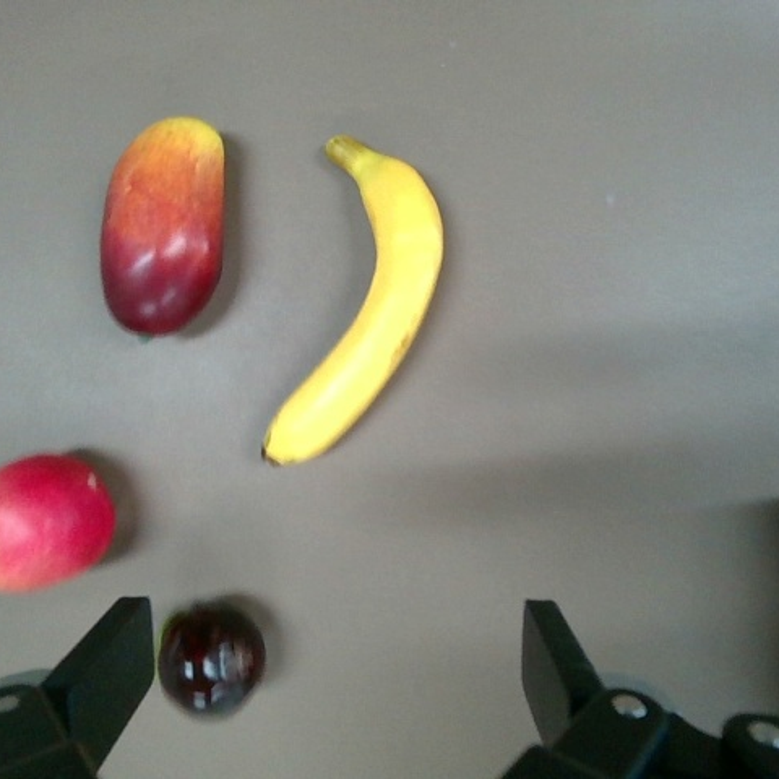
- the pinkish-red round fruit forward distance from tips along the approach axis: 16.6 centimetres
